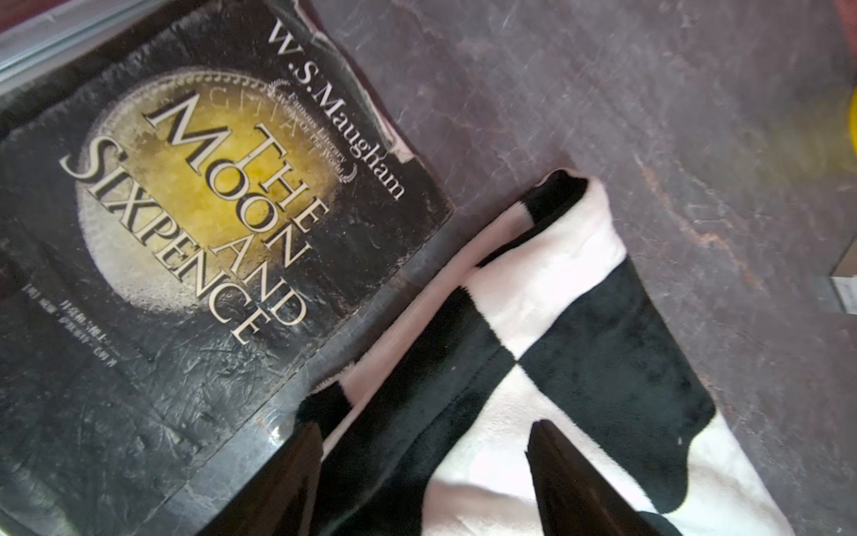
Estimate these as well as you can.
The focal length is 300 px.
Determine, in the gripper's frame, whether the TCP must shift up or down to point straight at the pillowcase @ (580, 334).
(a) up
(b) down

(b) down

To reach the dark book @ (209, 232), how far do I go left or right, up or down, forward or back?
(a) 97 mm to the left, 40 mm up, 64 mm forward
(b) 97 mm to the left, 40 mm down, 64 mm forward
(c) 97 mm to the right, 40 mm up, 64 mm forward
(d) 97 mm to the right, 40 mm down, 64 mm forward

(a) 97 mm to the left, 40 mm up, 64 mm forward

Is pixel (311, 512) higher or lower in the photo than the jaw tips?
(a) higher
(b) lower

(b) lower

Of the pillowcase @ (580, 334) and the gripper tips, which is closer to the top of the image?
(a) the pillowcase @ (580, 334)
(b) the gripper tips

(a) the pillowcase @ (580, 334)

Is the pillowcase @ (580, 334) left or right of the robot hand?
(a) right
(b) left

(a) right

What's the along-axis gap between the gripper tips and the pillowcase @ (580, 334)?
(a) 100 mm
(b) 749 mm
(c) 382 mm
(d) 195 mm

(a) 100 mm

